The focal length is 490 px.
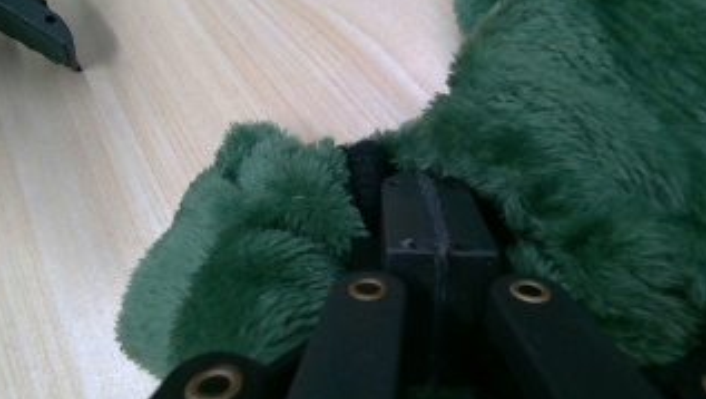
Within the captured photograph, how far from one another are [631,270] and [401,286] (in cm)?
4.6

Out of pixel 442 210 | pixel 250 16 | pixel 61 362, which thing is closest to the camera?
pixel 442 210

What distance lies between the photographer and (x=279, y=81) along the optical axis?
0.161 m

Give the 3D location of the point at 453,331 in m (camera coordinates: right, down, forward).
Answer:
(0.016, 0.021, 0.077)

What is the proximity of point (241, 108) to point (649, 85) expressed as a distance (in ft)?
0.383

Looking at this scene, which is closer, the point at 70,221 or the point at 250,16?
the point at 70,221

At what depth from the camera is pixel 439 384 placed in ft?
0.261

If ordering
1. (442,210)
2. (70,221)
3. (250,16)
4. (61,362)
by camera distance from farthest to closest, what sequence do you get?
(250,16)
(70,221)
(61,362)
(442,210)

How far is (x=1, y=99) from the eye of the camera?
0.191 meters

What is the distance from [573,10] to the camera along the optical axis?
3.90 inches

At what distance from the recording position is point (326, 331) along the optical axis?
6.2cm

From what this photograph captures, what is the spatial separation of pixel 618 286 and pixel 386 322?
42 millimetres

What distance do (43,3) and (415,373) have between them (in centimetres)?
18.0

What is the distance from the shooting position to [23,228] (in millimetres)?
159

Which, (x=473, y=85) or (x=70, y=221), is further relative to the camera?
(x=70, y=221)

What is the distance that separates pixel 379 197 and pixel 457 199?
0.58 inches

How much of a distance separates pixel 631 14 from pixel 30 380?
17.2 centimetres

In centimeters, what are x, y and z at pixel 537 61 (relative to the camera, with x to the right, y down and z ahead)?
(3.9, -2.9, 10.0)

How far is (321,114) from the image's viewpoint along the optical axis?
0.151 meters

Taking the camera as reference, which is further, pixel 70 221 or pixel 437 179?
pixel 70 221

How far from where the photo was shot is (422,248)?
0.074 metres

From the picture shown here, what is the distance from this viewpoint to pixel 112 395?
128 mm

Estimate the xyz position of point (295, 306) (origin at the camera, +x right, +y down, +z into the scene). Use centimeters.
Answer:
(-0.9, 1.7, 7.7)
